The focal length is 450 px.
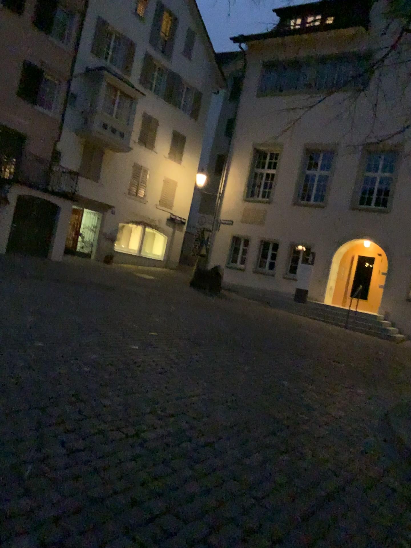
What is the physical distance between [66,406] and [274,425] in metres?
1.72

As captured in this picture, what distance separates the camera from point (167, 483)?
250cm

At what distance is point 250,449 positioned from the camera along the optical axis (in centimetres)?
324

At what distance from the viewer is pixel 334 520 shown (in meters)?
2.49

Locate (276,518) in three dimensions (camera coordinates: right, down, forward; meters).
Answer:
(0.38, 1.32, 2.39)

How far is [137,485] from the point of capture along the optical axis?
2424 mm

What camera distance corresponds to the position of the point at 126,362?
4.92 m

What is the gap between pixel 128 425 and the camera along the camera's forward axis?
3.22 m

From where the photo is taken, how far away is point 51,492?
2.20m

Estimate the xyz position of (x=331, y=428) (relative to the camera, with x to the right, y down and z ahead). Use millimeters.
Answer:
(1160, 1462, 4152)

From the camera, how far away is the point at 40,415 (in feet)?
10.2

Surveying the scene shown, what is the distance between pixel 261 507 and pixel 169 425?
1082 mm

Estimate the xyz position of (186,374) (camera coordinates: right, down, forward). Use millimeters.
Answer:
(-202, 1161, 4953)

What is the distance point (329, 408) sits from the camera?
4801mm
